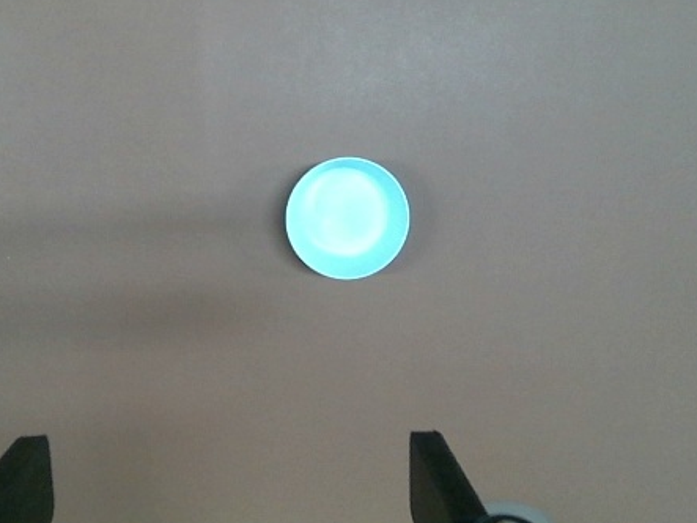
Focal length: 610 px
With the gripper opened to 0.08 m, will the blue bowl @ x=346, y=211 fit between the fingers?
no
